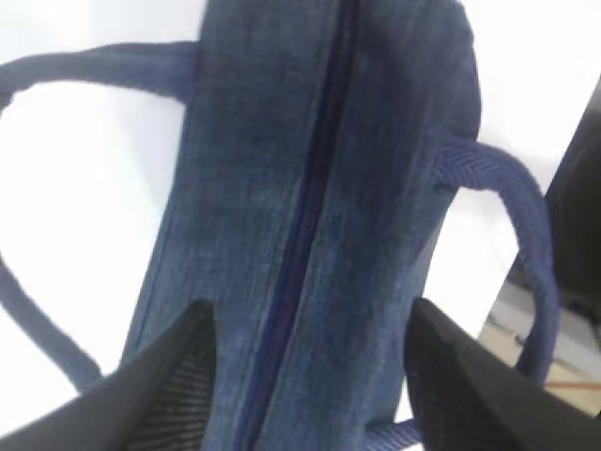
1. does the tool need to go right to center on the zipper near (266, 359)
no
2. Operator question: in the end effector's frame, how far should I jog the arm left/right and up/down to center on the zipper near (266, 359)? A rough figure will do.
You'd move 0.02 m left and 0.05 m down.
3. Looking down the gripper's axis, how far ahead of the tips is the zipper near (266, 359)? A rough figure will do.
About 0.05 m, forward only.
